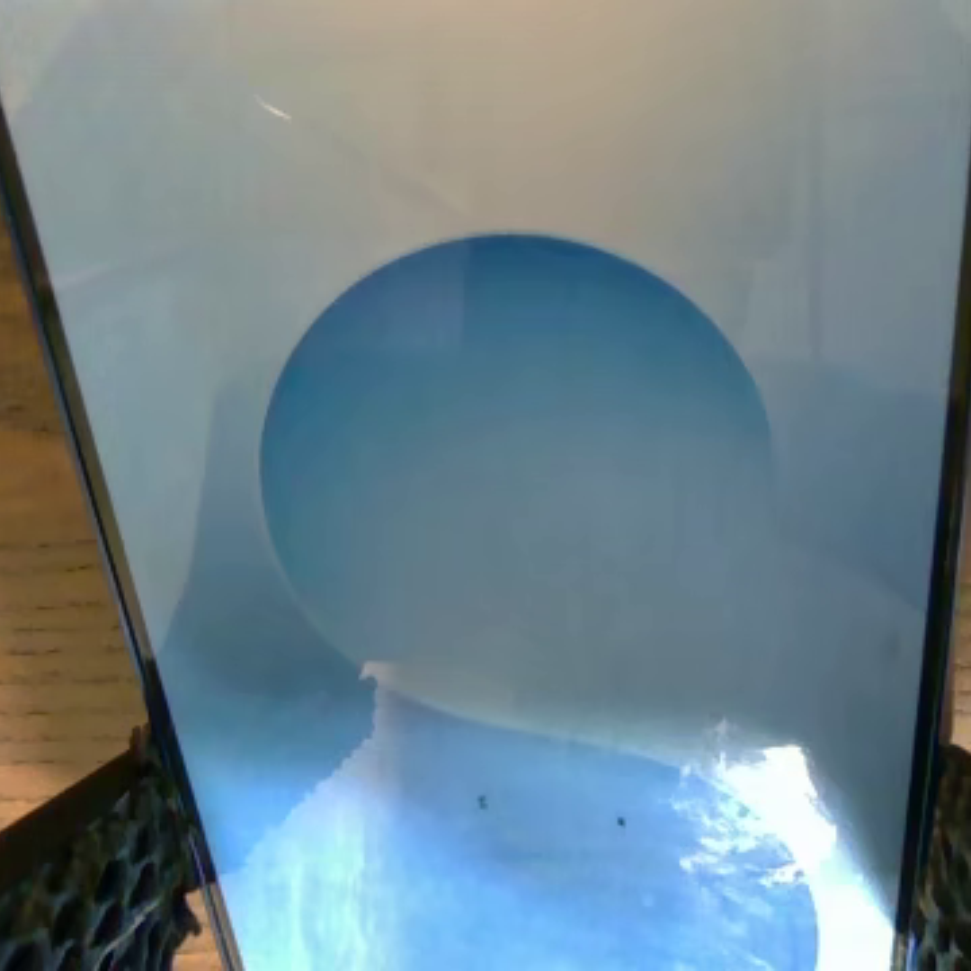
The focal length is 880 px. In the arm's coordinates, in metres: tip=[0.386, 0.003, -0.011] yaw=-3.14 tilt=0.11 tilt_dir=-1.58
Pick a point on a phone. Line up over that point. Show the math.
Phone: at (551, 486)
Where the gripper would land: (548, 796)
Offset right in the image ≈ 0.000 m
Offset up in the image ≈ 0.036 m
Image right, in the arm's axes = (cos(yaw), sin(yaw)) = (cos(-3.14), sin(-3.14)) = (-1.000, -0.002)
Image up, in the arm's axes = (-sin(yaw), cos(yaw)) = (0.002, -1.000)
Move = offset right × image right + offset up × image up = 0.000 × (-1.000, -0.002) + 0.036 × (0.002, -1.000) = (0.000, -0.036) m
Target = tip + move = (0.386, 0.003) + (0.000, -0.036) = (0.386, -0.033) m
Length of the move = √(0.000² + (-0.036)²) = 0.036 m
Lined up before the move (within 0.02 m)? 0.036 ≥ 0.02, so no
